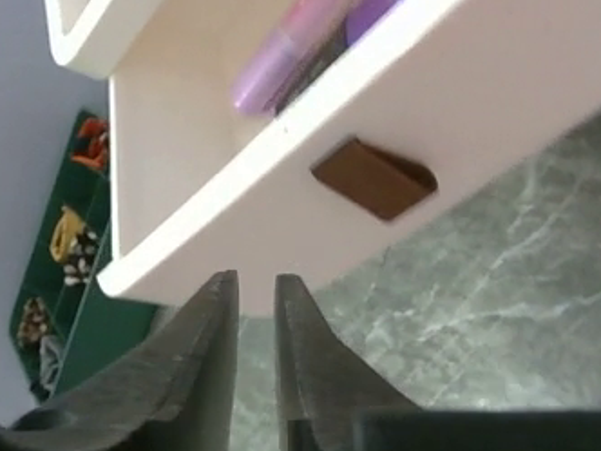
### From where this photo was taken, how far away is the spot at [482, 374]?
409 mm

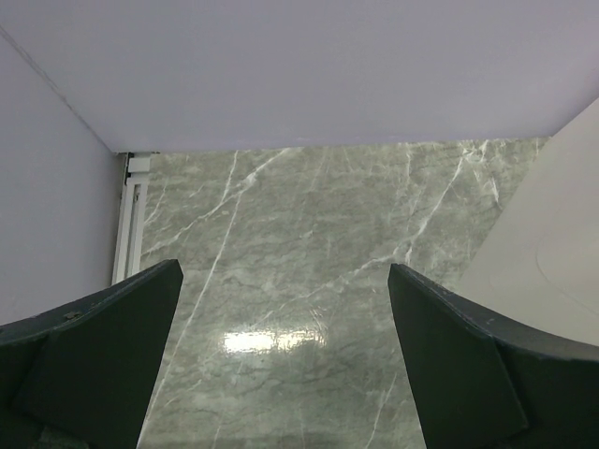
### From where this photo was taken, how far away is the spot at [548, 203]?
329 mm

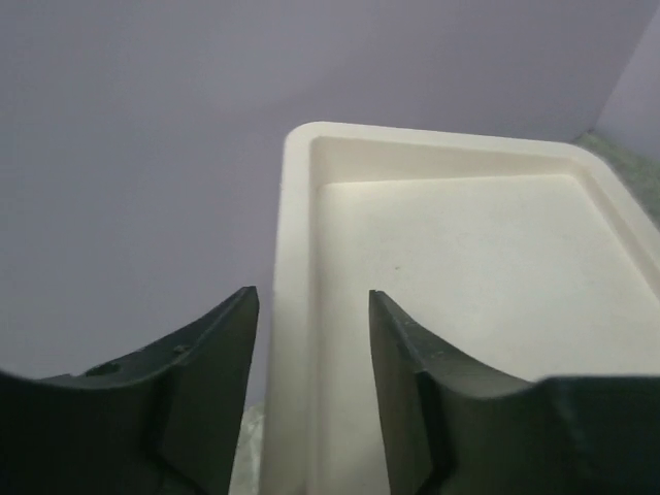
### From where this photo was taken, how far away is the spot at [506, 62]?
377 mm

